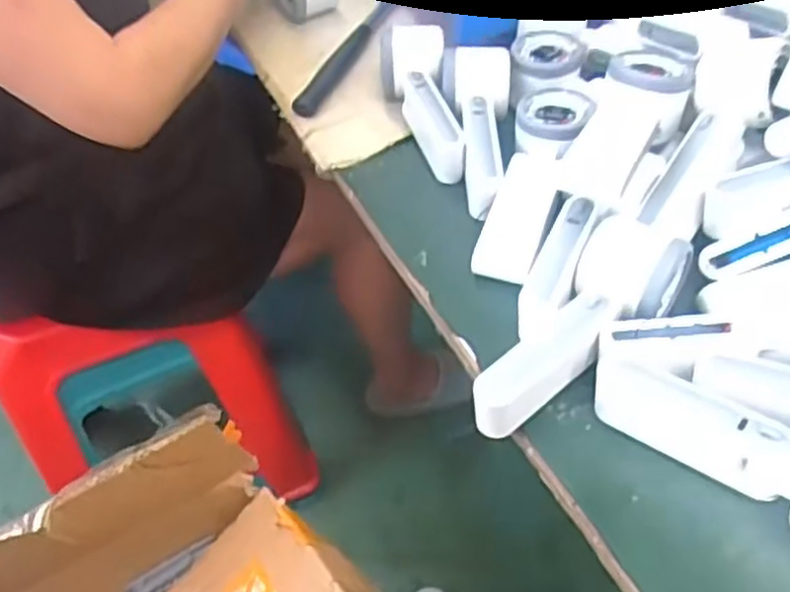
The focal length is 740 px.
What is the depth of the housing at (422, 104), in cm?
61.3
